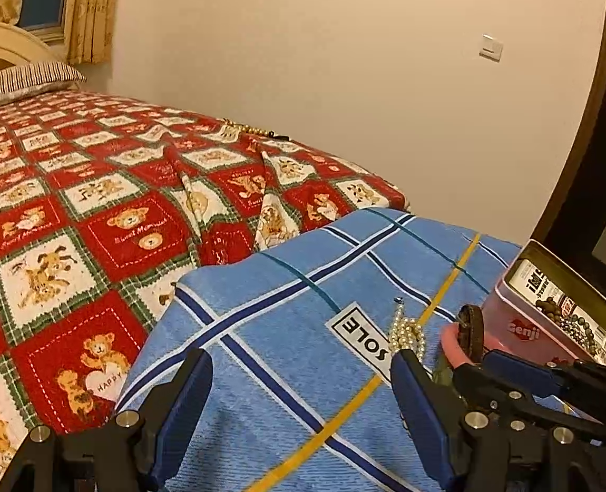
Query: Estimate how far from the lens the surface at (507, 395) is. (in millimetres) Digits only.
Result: 117
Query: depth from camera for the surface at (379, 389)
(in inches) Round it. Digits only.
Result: 7
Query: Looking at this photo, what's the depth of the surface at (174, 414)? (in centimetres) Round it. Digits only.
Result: 8
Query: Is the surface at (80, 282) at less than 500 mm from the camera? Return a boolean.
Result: true
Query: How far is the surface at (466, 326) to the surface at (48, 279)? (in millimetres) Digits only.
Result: 300
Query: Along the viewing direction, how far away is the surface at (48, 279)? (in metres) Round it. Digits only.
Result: 0.18
